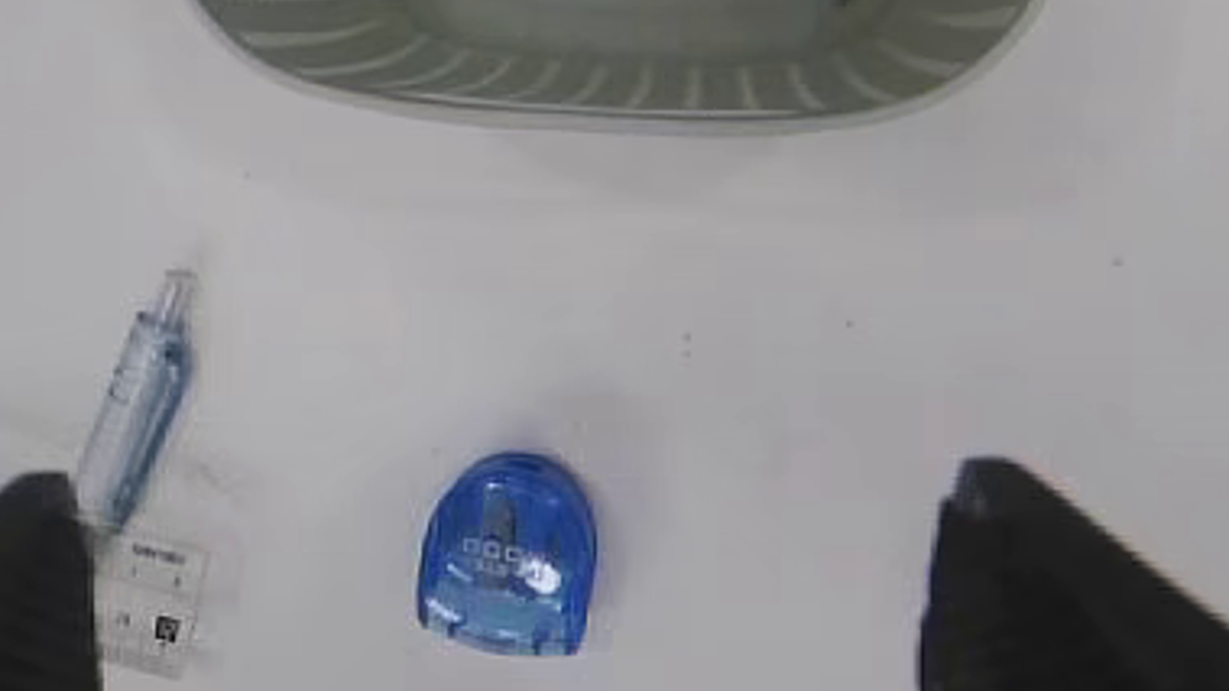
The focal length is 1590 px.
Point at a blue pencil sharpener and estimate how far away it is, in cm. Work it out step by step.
Position in the image: (504, 582)
Edges: (507, 455), (507, 653)
Span in the image = 653 - 455 = 198 px
Actual span ≈ 4.1 cm
Distance = focal length × actual span / span in the image = 1590 × 4.1 / 198 = 32.9 cm
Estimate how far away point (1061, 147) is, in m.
0.33
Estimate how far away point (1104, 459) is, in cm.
33.3
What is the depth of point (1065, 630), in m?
0.09
